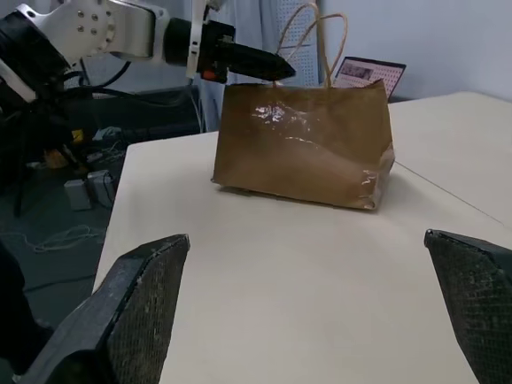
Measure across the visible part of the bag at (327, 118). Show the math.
Real size ≈ 19.2 cm
Opposite edges: (223, 104), (390, 127)
Apparent size = sqrt((390 - 223)^2 + (127 - 104)^2) = 169 px
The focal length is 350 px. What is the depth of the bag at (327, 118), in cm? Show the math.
Depth = focal length * real size / apparent size = 350 * 19.2 / 169 = 39.8 cm
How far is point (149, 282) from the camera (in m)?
0.073
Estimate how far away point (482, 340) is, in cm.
7.5
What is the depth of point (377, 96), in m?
0.340
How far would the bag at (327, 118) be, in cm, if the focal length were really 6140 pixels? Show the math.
Depth = focal length * real size / apparent size = 6140 * 19.2 / 169 = 697.6 cm
